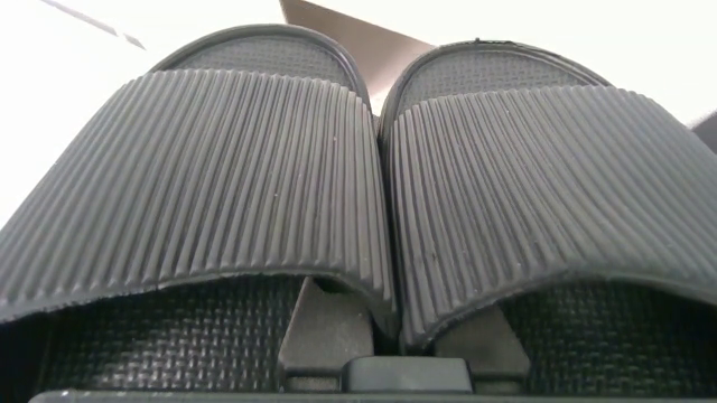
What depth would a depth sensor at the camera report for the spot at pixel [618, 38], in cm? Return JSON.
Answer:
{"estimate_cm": 41.4}
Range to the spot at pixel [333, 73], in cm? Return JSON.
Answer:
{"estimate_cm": 11.6}
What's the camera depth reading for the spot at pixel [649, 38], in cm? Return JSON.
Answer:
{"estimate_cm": 39.8}
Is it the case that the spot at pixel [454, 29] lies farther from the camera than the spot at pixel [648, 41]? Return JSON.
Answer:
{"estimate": true}
